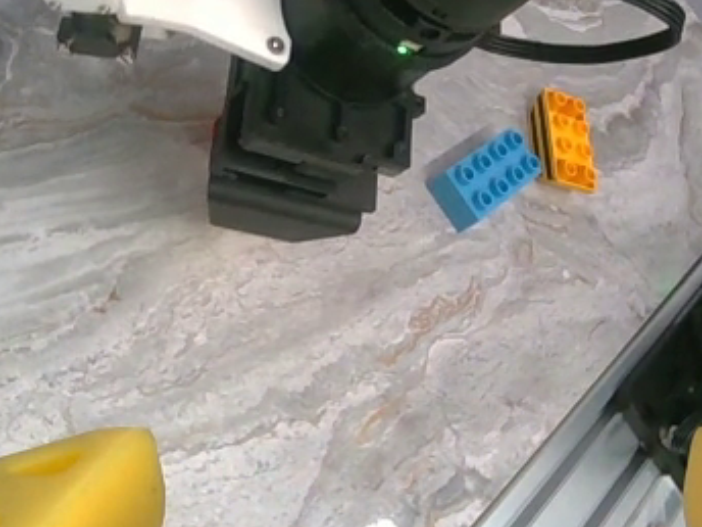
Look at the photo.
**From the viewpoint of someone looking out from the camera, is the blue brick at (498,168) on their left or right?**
Right.

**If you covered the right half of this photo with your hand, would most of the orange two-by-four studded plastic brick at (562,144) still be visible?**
No.

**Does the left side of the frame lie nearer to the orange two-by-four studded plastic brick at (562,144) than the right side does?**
No.

